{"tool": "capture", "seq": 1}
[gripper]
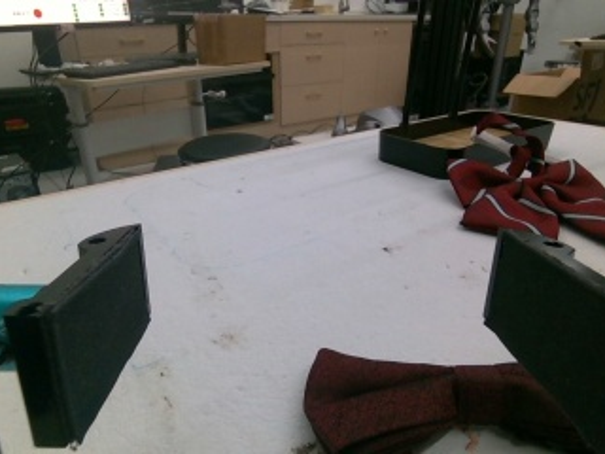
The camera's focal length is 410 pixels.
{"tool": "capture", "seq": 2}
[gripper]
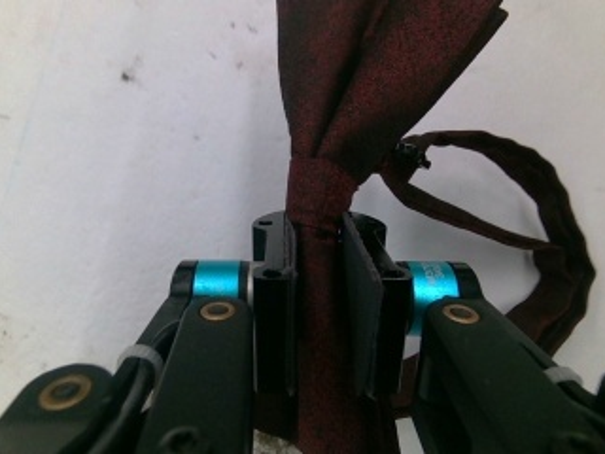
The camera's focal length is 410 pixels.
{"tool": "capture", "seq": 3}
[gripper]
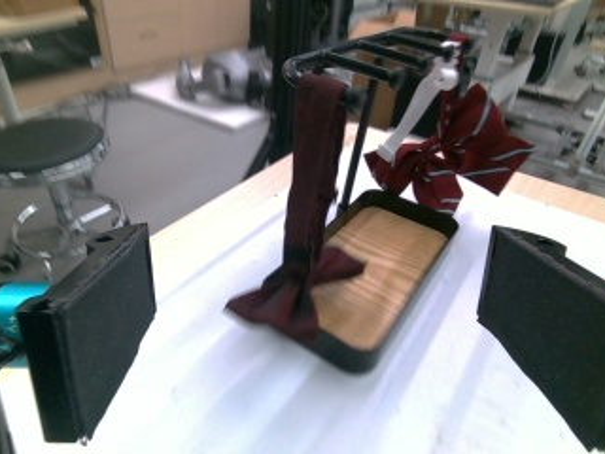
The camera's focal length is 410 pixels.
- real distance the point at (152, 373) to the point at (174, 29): 3.0m
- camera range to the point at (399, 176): 0.4m
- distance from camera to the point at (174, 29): 2.7m
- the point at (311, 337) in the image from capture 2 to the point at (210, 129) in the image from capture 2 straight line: 0.1m
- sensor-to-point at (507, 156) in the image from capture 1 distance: 0.4m
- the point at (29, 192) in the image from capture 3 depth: 1.6m
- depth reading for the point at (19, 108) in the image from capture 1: 2.1m
